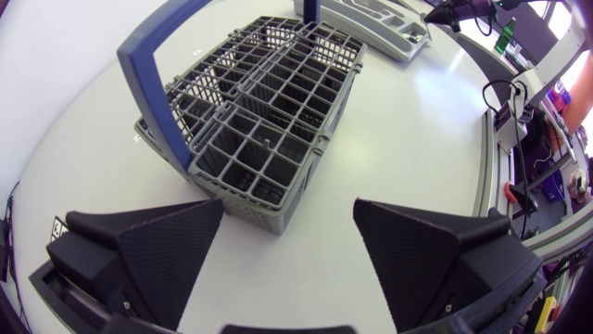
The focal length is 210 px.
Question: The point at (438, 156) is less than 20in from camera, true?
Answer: yes

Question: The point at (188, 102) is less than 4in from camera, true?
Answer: no

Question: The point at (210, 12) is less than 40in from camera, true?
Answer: yes

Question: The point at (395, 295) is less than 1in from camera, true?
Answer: no

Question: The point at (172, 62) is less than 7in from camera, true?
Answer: no

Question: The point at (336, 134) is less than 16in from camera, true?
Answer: yes

